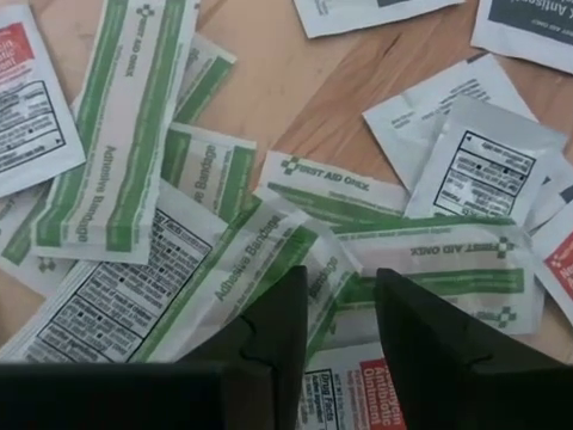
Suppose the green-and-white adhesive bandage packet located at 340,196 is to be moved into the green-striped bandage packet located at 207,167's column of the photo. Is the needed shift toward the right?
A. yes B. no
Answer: B
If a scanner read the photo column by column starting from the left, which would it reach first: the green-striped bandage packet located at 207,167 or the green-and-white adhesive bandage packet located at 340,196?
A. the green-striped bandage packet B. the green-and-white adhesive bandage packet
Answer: A
